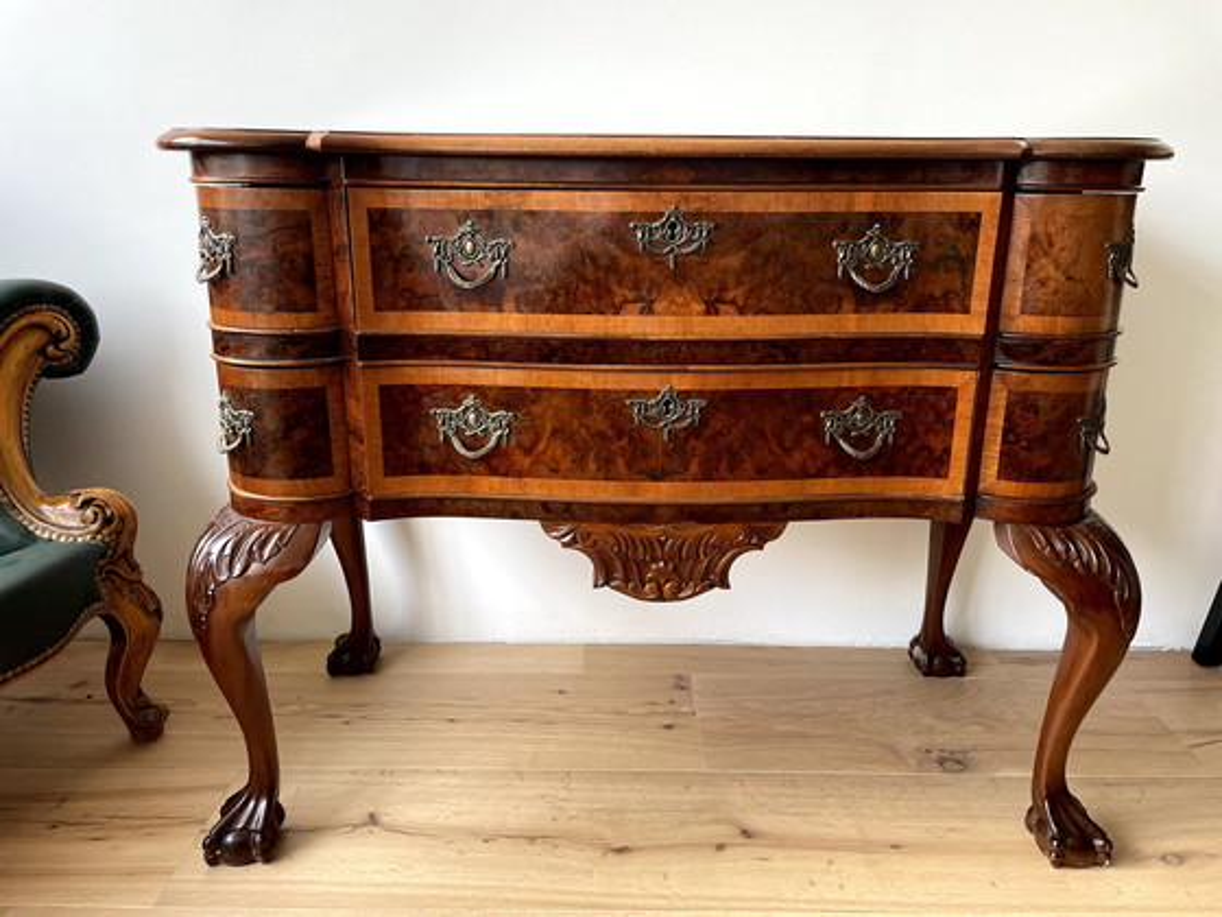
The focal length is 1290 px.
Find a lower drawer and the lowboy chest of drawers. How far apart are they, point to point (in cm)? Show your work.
Lower drawer: pixel (664, 431), depth ≈ 153.9 cm
Lowboy chest of drawers: pixel (666, 376), depth ≈ 151.7 cm
Offset across the image ≈ 6.4 cm
Depth offset = 153.9 − 151.7 = 2.2 cm
Total distance = √(offset across the image² + depth offset²) = √(6.4² + 2.2²) = 6.8 cm
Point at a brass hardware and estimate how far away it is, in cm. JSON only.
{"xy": [876, 258], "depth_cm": 148.2}
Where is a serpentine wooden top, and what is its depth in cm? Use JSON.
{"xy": [690, 147], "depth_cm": 142.3}
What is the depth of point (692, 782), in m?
1.860
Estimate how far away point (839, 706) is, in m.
2.066
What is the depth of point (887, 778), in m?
1.871
